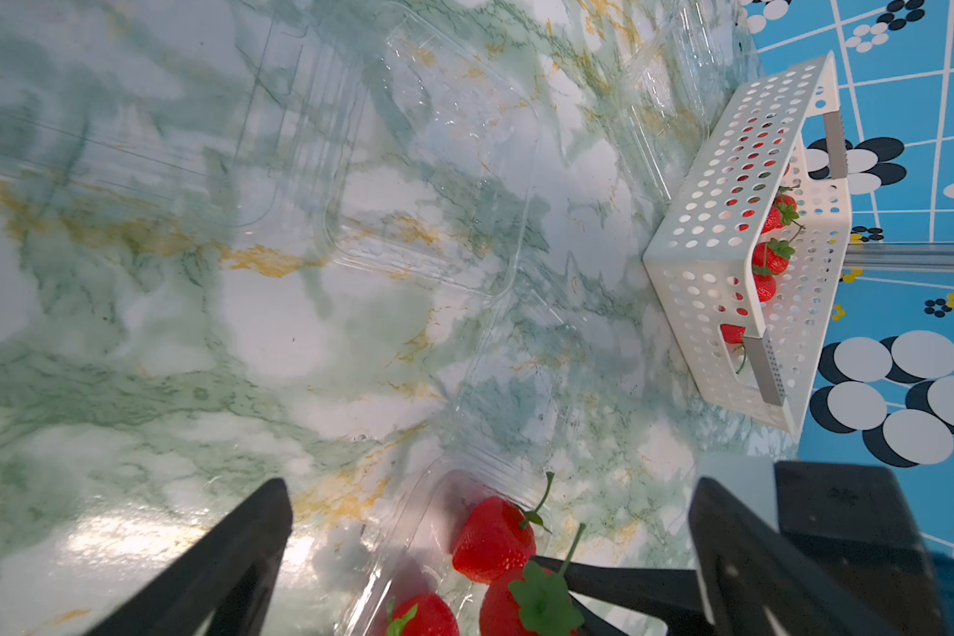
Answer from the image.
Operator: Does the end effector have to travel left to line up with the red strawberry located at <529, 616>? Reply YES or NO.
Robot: NO
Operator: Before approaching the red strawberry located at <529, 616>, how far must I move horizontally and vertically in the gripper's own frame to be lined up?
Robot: right by 2 centimetres, then down by 10 centimetres
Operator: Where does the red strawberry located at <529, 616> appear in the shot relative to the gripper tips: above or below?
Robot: below
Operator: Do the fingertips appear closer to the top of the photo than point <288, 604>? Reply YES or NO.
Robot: YES
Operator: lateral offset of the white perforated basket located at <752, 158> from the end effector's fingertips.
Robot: right by 23 centimetres
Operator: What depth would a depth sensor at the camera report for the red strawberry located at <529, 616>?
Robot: 16 centimetres
